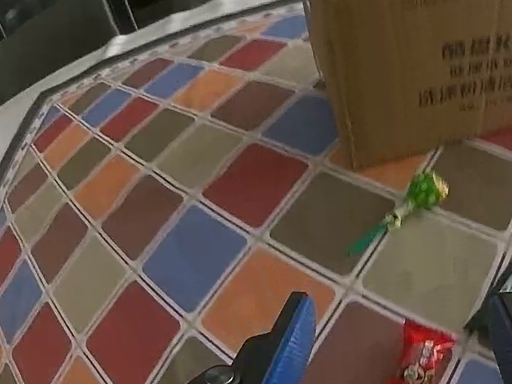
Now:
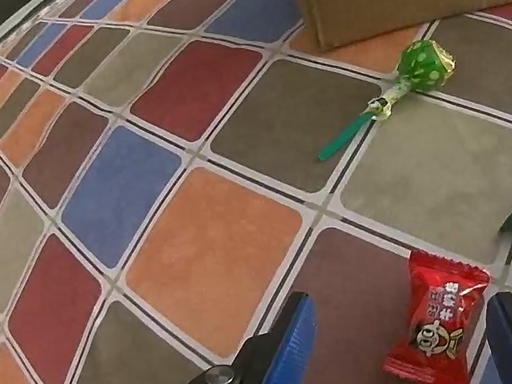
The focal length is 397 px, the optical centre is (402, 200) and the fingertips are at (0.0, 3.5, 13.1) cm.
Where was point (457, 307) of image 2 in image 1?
[431, 357]
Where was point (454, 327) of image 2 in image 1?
[428, 368]
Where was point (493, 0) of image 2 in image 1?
[486, 129]
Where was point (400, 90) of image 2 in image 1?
[407, 209]
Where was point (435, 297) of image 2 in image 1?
[417, 349]
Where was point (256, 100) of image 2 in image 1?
[303, 203]
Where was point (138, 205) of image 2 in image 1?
[211, 270]
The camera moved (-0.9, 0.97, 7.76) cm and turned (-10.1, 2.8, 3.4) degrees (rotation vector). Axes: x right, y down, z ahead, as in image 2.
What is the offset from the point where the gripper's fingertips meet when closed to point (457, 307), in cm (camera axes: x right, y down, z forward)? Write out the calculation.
In image 1: (431, 357)
Lens distortion: small
With the camera's turn undone = (431, 357) rotated by (10.1, -2.8, -3.4) degrees = (417, 279)
Parallax in x = 417 - 457 = -40 px
Pixels from centre = 417 - 402 = 15 px
Depth = (focal length · move right - pixels from centre · move ahead) / parallax = (397 · (-0.9) - 15 · 7.76) / (-40) = (-357.3 - 116.4) / (-40) = -473.7 / (-40) = 11.8 cm
Right of the camera = (x - centre x) · depth / focal length = (457 - 402) · 11.8 / 397 = 1.6 cm
Down from the camera = (y - centre y) · depth / focal length = (307 - 200) · 11.8 / 397 = 3.2 cm
Offset = (right, down, depth) - fingertips = (1.6, 3.2, 11.8) - (0.0, 3.5, 13.1) = (1.6, -0.3, -1.3) cm
If I closed now, would that point be between the fingertips? yes
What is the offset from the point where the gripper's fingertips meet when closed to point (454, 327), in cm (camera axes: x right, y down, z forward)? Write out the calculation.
In image 1: (428, 368)
Lens distortion: large, but it mostly cancels out here
With the camera's turn undone = (428, 368) rotated by (10.1, -2.8, -3.4) degrees = (415, 289)
Parallax in x = 415 - 454 = -39 px
Pixels from centre = 415 - 402 = 13 px
Depth = (focal length · move right - pixels from centre · move ahead) / parallax = (397 · (-0.9) - 13 · 7.76) / (-39) = (-357.3 - 100.88) / (-39) = -458.18 / (-39) = 11.7 cm
Right of the camera ≈ 1.6 cm
Down from the camera ≈ 3.9 cm
Offset = (right, down, depth) - fingertips = (1.6, 3.9, 11.7) - (0.0, 3.5, 13.1) = (1.6, 0.4, -1.4) cm
If I closed now, would that point be between the fingertips? yes
